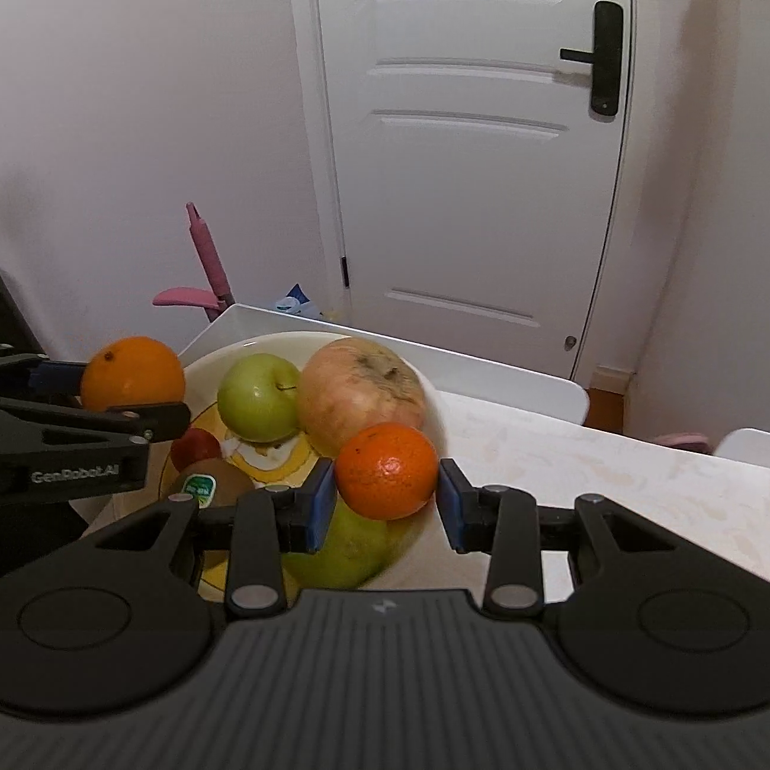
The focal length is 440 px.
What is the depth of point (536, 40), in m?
0.739
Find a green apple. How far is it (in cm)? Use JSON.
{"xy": [256, 404], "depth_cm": 24.5}
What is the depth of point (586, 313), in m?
1.154
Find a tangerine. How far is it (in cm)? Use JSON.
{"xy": [388, 469], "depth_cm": 12.3}
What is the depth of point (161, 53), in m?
0.593
